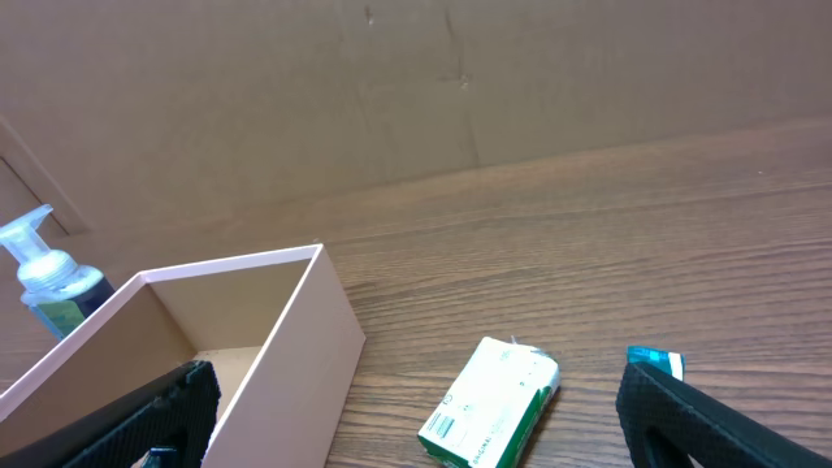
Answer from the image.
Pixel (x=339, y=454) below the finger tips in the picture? yes
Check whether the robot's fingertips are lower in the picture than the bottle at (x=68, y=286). yes
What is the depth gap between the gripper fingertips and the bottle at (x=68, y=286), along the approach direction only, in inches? 10.5 in
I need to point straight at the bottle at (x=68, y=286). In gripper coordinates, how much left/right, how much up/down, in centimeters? 33.0 cm to the left; 14.1 cm down
